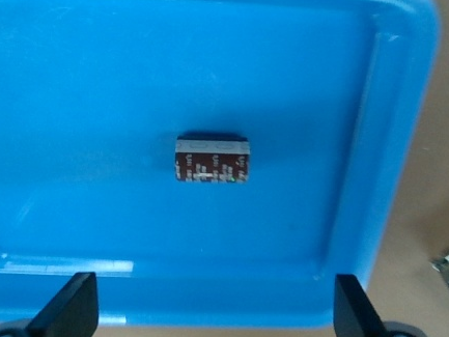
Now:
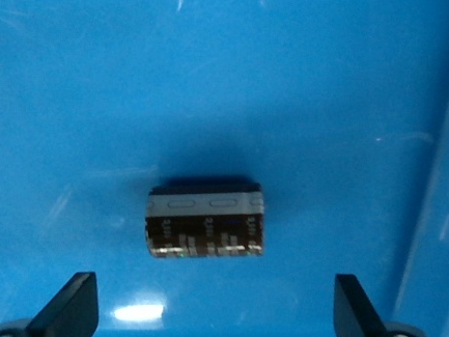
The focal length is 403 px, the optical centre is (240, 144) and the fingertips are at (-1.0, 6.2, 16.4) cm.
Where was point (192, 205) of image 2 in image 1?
[205, 147]
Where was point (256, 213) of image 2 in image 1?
[245, 153]
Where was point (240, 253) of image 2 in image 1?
[232, 179]
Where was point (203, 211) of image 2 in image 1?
[212, 150]
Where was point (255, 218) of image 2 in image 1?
[244, 156]
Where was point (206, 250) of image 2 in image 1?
[212, 175]
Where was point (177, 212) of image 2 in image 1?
[196, 150]
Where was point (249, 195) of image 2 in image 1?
[241, 143]
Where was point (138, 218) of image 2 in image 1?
[168, 154]
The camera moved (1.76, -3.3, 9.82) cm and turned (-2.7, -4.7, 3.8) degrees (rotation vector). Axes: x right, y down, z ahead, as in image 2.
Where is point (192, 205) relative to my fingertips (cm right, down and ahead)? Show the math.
Same point in image 1: (205, 147)
Lens distortion: small
Corrected for the turn = (205, 147) rotated by (2.7, 4.7, -3.8) degrees = (238, 129)
Shift in y = 129 − 205 = -76 px
Pixels from centre = 129 − 144 = -15 px
Depth = (focal length × move down − pixels from centre × move ahead) / shift = (403 × (-3.3) − (-15) × 9.82) / (-76) = (-1329.9 − (-147.3)) / (-76) = -1182.6 / (-76) = 15.6 cm
Right of the camera = (x − centre x) × depth / focal length = (192 − 240) × 15.6 / 403 = -1.9 cm
Down from the camera = (y − centre y) × depth / focal length = (205 − 144) × 15.6 / 403 = 2.4 cm
From the fingertips = (right, down, depth) − fingertips = (-1.9, 2.4, 15.6) − (-1.0, 6.2, 16.4) = (-0.9, -3.8, -0.8) cm
Between the fingers? no
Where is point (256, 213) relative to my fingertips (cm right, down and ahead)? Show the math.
Same point in image 1: (245, 153)
Lens distortion: small
Corrected for the turn = (245, 153) rotated by (2.7, 4.7, -3.8) degrees = (278, 133)
Shift in y = 133 − 213 = -80 px
Pixels from centre = 133 − 144 = -11 px
Depth = (focal length × move down − pixels from centre × move ahead) / shift = (403 × (-3.3) − (-11) × 9.82) / (-80) = (-1329.9 − (-108.02)) / (-80) = -1221.88 / (-80) = 15.3 cm
Right of the camera = (x − centre x) × depth / focal length = (256 − 240) × 15.3 / 403 = 0.6 cm
Down from the camera = (y − centre y) × depth / focal length = (213 − 144) × 15.3 / 403 = 2.6 cm
From the fingertips = (right, down, depth) − fingertips = (0.6, 2.6, 15.3) − (-1.0, 6.2, 16.4) = (1.6, -3.6, -1.1) cm
Between the fingers? no
